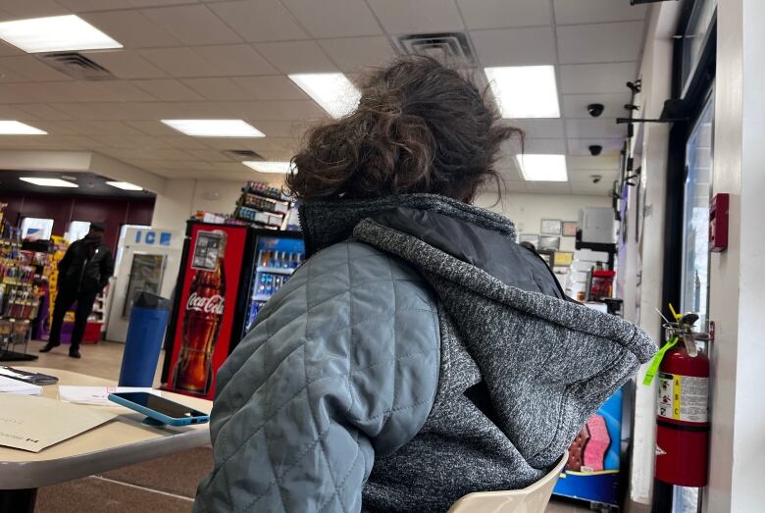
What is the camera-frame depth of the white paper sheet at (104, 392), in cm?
114.3
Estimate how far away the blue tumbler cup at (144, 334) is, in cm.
192.2
